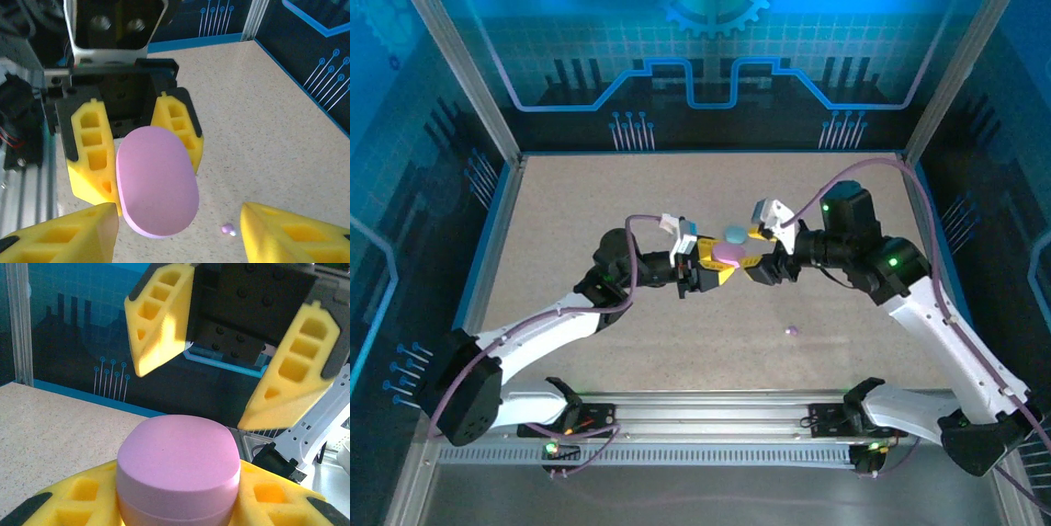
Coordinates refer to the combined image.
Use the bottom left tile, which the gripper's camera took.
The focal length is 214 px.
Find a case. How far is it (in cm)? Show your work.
Location: (177, 465)
Opposite edges: (117, 470), (239, 470)
Size in pixels = 239 − 117 = 122 px
Physical size ≈ 3.5 cm
Depth = focal length × physical size / size in pixels = 214 × 3.5 / 122 = 6.1 cm
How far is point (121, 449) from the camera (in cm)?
6.8
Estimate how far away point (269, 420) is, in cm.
9.2
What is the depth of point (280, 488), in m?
0.065
